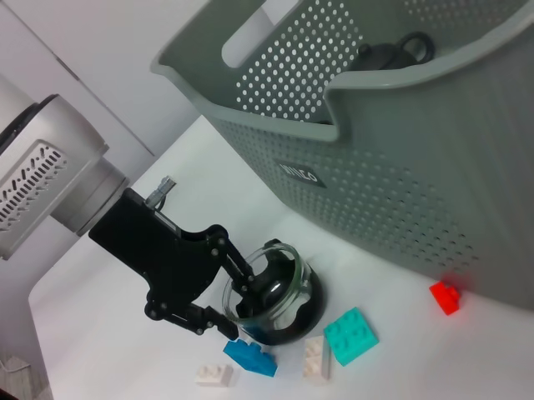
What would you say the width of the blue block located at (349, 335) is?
3.2 cm
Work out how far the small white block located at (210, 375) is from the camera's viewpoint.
42.9 cm
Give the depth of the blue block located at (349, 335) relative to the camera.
36.6 cm
